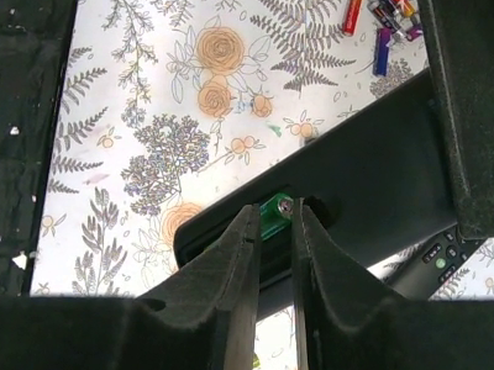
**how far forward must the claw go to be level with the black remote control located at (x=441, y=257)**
125 millimetres

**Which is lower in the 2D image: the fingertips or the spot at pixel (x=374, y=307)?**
The spot at pixel (x=374, y=307)

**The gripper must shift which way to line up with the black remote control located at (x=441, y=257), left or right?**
Right

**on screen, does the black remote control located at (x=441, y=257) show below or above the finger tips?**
Below

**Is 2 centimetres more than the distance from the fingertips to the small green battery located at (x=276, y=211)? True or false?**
True

